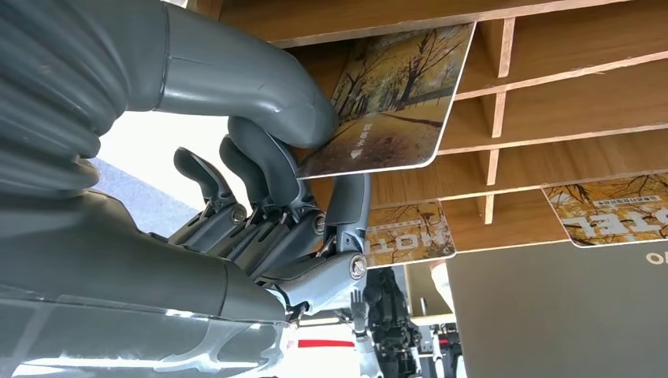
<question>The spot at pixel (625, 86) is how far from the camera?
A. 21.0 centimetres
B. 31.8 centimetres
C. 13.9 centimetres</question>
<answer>C</answer>
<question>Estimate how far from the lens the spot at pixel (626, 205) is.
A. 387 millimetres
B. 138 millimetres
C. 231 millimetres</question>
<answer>B</answer>
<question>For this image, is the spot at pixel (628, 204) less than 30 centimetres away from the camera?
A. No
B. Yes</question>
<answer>B</answer>
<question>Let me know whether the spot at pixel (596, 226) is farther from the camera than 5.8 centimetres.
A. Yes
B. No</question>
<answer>A</answer>
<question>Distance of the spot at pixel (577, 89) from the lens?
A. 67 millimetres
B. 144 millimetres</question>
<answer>B</answer>
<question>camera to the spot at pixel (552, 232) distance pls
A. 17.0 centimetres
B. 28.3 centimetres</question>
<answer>A</answer>
